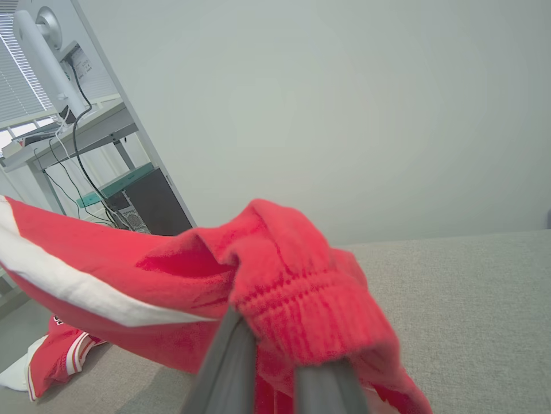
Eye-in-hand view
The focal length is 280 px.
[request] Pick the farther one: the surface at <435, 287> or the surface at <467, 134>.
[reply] The surface at <467, 134>
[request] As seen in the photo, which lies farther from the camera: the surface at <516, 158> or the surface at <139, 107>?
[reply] The surface at <139, 107>
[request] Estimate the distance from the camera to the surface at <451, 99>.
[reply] ~0.514 meters
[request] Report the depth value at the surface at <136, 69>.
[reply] ~0.715 meters
